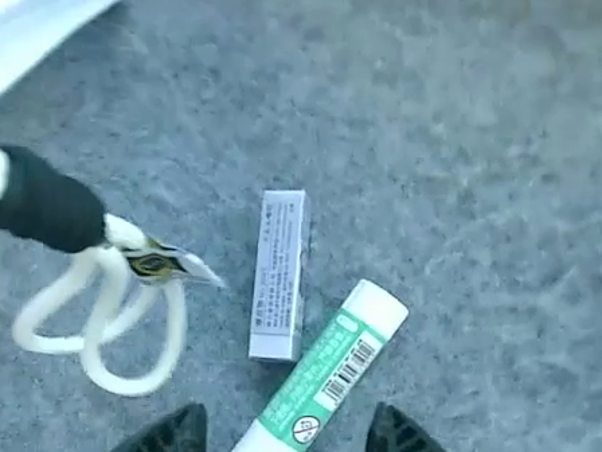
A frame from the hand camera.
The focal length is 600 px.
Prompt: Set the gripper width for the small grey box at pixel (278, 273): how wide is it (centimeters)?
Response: 1.6 centimeters.

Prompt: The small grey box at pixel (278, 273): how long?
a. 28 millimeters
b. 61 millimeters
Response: b. 61 millimeters

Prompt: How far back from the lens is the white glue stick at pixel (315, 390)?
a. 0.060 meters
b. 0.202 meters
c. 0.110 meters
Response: b. 0.202 meters

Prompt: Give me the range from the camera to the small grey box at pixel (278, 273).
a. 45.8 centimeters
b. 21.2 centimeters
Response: b. 21.2 centimeters

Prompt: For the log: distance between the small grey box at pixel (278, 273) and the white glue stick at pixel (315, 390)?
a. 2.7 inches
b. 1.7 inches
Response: b. 1.7 inches

